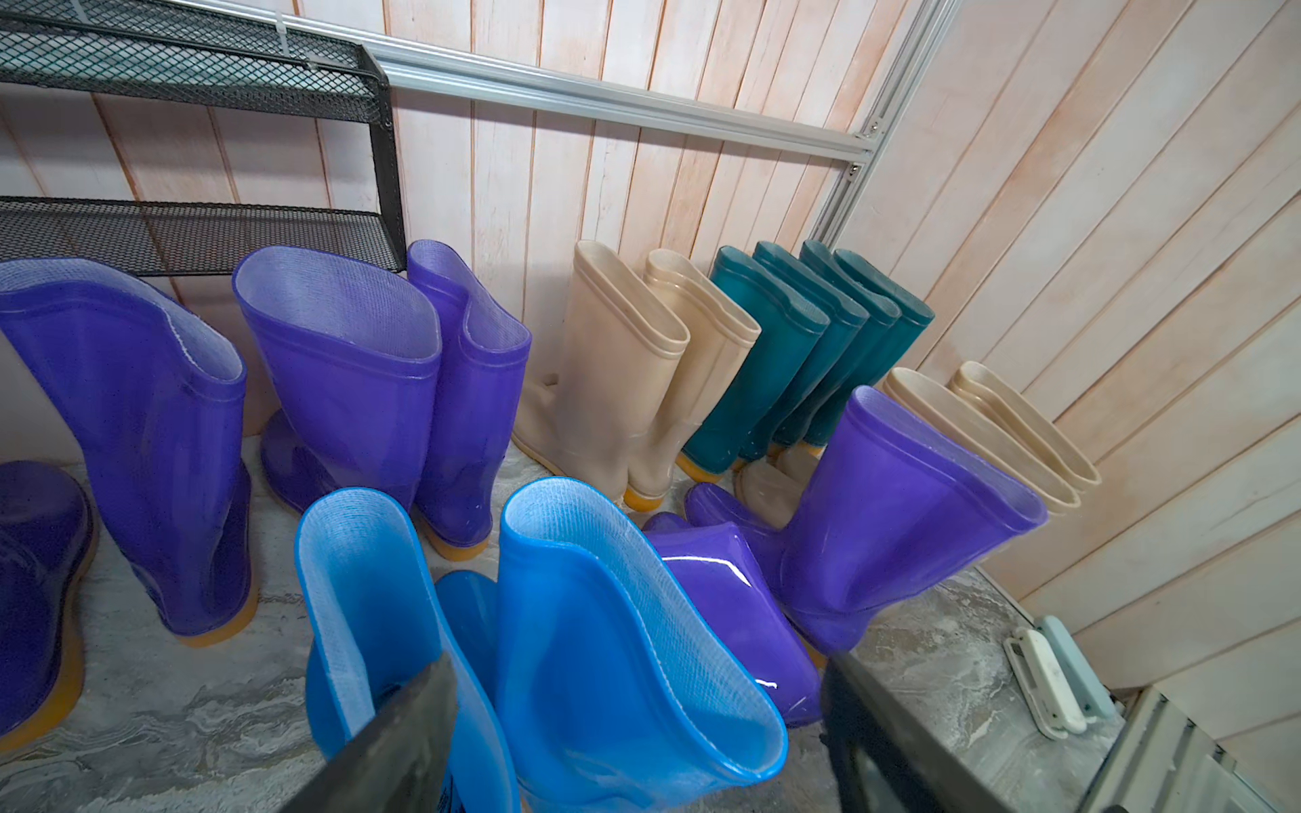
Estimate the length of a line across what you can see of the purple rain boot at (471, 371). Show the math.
Real size: about 27.0 cm
Edges: (468, 268), (477, 553)
Apparent size = sqrt((477 - 468)^2 + (553 - 268)^2) = 285 px
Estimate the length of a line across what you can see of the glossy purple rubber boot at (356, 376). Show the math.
Real size: about 11.2 cm
Edges: (272, 379), (437, 374)
Apparent size = sqrt((437 - 272)^2 + (379 - 374)^2) = 165 px
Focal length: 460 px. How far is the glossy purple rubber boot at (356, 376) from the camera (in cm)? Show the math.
Distance from the camera = focal length * real size / apparent size = 460 * 11.2 / 165 = 31.2 cm
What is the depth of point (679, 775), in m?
0.201
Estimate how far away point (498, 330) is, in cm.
32.2
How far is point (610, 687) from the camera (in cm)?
21.7
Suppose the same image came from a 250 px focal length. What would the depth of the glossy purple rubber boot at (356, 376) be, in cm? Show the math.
Distance from the camera = focal length * real size / apparent size = 250 * 11.2 / 165 = 17.0 cm
